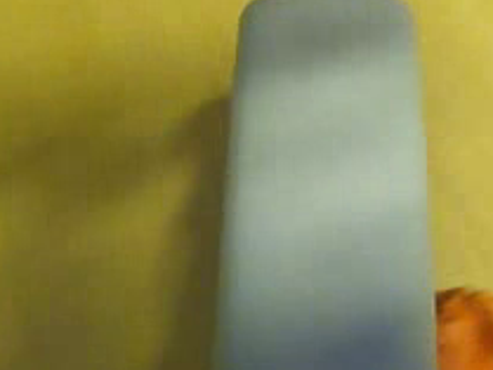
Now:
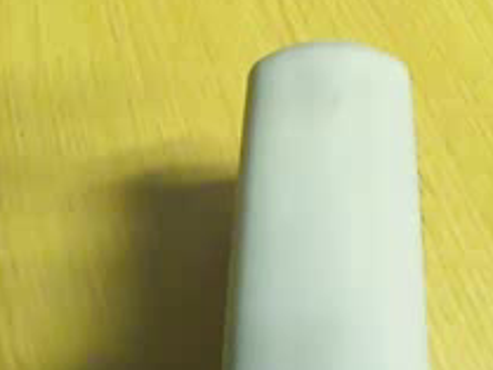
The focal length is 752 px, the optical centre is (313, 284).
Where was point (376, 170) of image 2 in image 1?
moved
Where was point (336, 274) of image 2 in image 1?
moved
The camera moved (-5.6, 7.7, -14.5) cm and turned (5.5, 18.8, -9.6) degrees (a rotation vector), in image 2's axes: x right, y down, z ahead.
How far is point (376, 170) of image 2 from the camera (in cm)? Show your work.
In image 1: it moved, so can't triangulate
Depth by eye ≈ 12.3 cm
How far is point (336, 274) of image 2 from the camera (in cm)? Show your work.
In image 1: it moved, so can't triangulate
Depth by eye ≈ 11.4 cm
